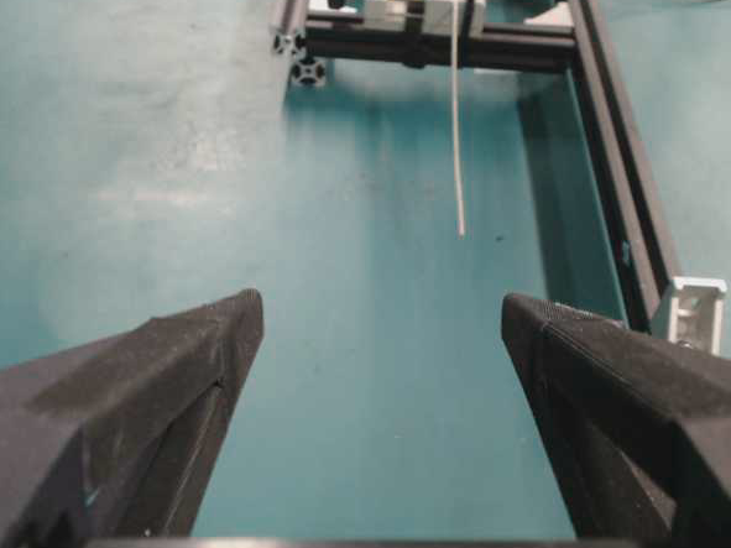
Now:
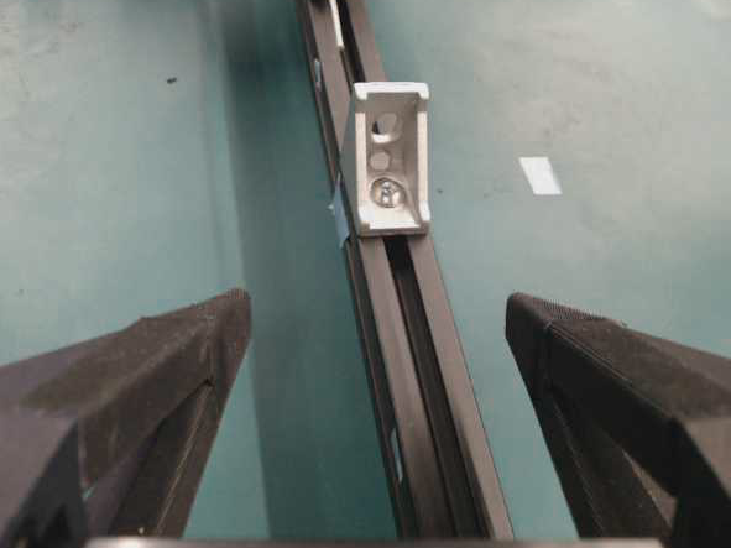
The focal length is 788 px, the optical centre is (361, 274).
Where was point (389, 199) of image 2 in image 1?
hidden
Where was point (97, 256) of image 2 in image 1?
[457, 368]
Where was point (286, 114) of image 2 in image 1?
[586, 271]
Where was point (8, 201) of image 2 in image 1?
[394, 320]
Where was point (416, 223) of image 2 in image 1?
hidden
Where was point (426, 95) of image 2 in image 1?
[724, 290]
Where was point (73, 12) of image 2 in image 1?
[426, 179]
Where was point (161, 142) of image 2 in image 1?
[496, 286]
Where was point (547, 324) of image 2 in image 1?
on the gripper
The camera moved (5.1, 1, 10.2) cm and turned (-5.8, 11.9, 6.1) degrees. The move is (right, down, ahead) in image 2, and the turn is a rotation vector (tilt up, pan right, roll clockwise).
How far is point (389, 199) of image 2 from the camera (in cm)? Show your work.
In image 1: hidden, so can't triangulate
Depth ≈ 20.5 cm
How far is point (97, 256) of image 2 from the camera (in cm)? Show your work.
In image 1: (457, 368)
Lens distortion: small
With the camera's turn undone = (457, 368) rotated by (5.8, -11.9, -6.1) degrees = (298, 286)
Shift in x = 298 - 97 = 201 px
Pixels from centre = 298 - 361 = -63 px
Depth = (focal length · move right - pixels from centre · move ahead) / shift = (788 · 5.1 - (-63) · 10.2) / 201 = (4018.8 - (-642.6)) / 201 = 4661.4 / 201 = 23.2 cm
